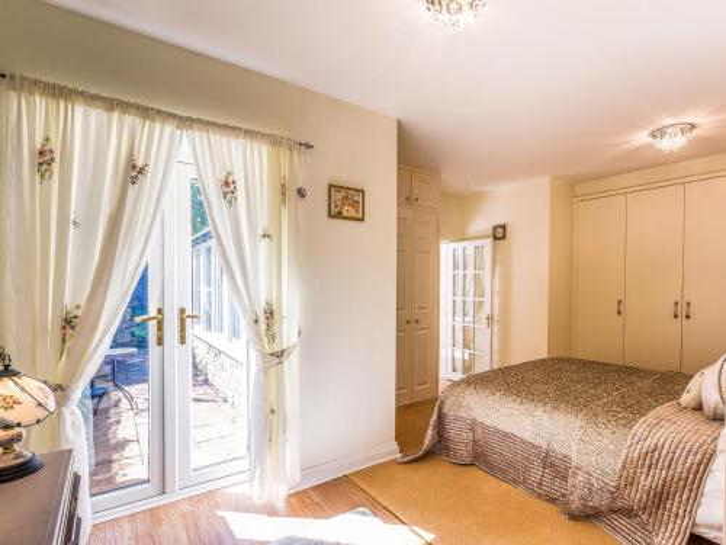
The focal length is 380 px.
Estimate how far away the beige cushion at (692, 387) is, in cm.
205.7
